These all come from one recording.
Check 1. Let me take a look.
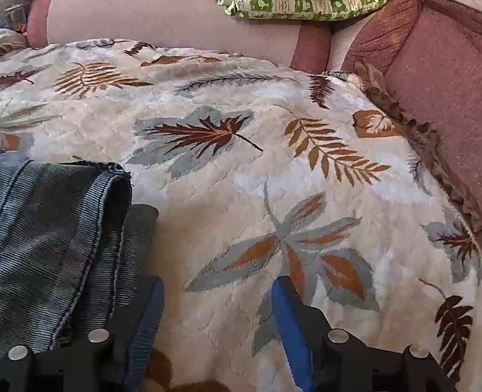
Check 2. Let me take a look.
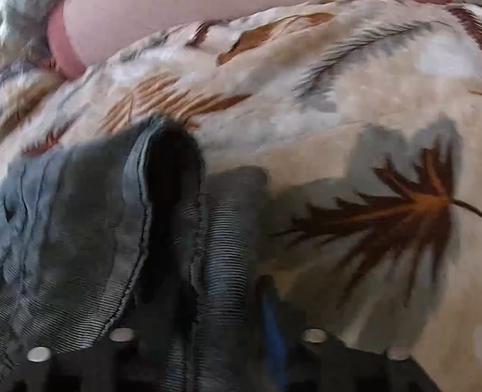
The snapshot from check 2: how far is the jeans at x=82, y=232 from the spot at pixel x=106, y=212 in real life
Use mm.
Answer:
15 millimeters.
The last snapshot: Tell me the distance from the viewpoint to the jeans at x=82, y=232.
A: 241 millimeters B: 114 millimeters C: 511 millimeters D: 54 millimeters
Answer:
B
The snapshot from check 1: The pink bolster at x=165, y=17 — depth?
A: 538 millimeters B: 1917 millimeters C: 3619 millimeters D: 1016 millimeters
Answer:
A
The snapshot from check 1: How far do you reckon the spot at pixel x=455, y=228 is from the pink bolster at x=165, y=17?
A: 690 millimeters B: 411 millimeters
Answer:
A
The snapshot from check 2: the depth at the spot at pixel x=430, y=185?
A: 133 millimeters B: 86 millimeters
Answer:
A
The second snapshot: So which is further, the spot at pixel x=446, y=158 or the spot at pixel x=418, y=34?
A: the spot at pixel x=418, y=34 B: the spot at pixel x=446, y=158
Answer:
A
